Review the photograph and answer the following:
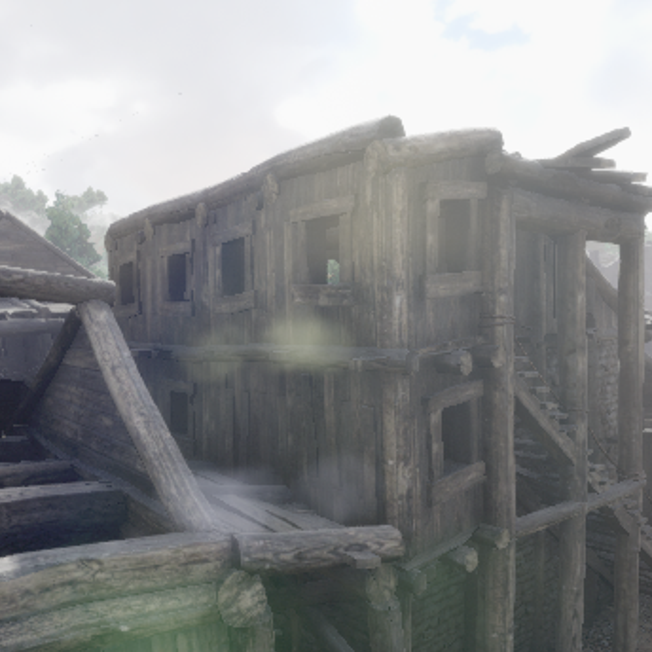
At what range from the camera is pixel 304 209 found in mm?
9112

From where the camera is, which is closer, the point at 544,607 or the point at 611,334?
the point at 544,607

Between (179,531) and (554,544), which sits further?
(554,544)

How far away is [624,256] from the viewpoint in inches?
494

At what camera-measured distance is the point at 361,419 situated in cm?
838

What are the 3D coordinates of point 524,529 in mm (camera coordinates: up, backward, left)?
(-3281, -9639, -3120)

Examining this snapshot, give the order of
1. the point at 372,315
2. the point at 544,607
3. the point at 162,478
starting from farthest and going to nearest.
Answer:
the point at 544,607
the point at 372,315
the point at 162,478

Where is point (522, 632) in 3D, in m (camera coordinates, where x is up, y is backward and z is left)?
(-7.23, -13.88, -4.58)

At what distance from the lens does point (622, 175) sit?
9.93 meters

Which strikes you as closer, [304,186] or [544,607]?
[304,186]

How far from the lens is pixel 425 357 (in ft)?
26.7

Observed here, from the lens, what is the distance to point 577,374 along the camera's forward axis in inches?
430

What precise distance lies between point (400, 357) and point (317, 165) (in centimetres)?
312

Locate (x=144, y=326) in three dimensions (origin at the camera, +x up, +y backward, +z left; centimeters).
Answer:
(-6, -1337, 409)

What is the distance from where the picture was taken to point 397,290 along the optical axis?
26.5 feet

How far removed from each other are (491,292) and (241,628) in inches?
236

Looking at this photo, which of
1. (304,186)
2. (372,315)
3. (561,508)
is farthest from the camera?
(561,508)

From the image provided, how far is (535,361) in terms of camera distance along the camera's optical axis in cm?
1417

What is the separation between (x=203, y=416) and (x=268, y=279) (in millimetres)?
3140

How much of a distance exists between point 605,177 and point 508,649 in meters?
7.41

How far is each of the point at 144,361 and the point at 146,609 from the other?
8812mm

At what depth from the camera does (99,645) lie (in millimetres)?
4826

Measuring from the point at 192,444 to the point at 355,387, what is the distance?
184 inches
